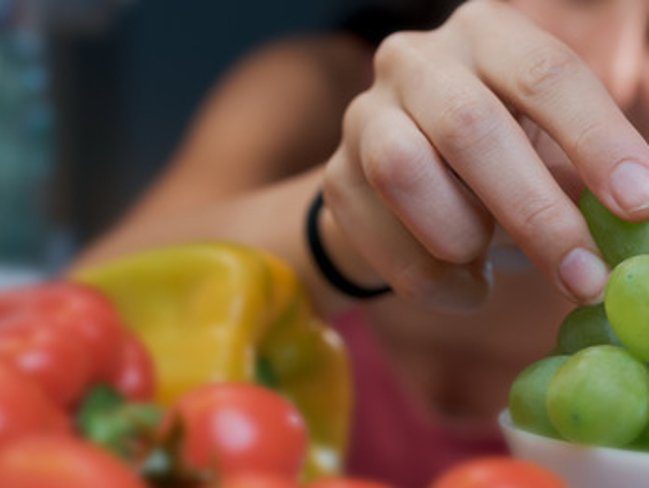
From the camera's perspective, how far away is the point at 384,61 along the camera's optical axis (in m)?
0.50

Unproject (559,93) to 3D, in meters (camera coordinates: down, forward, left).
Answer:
(-0.06, 0.43, -0.10)

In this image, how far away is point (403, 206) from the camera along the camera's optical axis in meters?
0.47

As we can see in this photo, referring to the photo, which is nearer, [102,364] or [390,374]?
[102,364]

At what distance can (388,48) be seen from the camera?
1.64 feet

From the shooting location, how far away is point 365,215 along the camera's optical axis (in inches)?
20.7

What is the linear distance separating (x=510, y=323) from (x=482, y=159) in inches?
8.2

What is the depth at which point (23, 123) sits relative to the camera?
1004 mm

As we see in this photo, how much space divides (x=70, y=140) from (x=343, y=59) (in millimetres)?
341

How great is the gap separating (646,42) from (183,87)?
496 millimetres

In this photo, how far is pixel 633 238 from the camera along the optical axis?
386mm

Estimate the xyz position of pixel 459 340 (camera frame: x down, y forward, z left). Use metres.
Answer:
(0.09, 0.96, -0.12)

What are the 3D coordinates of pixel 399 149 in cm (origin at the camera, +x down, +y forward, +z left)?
(-4, 46, -3)

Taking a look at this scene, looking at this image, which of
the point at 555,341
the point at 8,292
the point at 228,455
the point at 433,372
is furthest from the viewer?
the point at 433,372

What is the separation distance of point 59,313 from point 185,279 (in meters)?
0.12

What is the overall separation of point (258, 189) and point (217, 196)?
0.07 m

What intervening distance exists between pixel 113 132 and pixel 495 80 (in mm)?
599

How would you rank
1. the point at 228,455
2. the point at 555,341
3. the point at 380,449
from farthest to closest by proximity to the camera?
the point at 380,449
the point at 555,341
the point at 228,455

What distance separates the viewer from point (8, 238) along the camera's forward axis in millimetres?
998

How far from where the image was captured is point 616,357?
0.34 m

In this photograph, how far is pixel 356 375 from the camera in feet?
3.56

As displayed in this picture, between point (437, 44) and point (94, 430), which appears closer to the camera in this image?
point (94, 430)

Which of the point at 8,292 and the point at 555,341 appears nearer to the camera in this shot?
the point at 555,341
